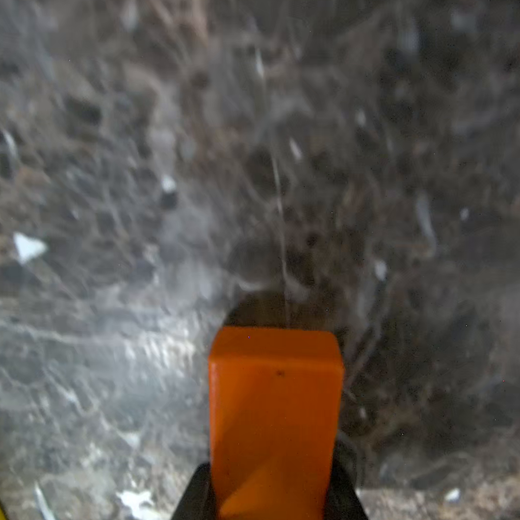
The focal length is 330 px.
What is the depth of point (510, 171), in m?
0.065
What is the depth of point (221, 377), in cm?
7.1
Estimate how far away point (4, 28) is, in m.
0.064
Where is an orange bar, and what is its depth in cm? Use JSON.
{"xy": [275, 370], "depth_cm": 7.0}
